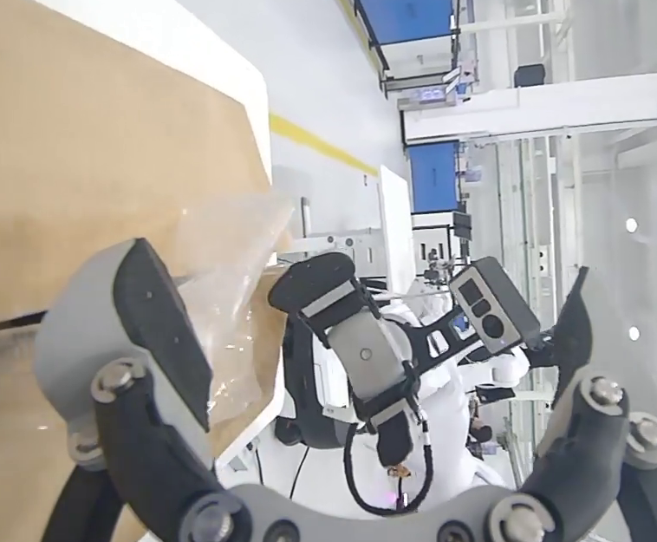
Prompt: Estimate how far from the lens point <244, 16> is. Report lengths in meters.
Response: 2.03 m

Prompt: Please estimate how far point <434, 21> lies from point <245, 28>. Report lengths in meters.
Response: 3.50 m

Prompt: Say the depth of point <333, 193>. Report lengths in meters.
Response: 3.45 m

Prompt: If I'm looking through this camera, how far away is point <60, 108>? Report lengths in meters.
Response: 0.17 m

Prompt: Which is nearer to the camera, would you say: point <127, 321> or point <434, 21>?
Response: point <127, 321>

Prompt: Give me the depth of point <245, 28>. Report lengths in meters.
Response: 2.03 m

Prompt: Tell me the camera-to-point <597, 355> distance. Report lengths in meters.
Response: 0.08 m

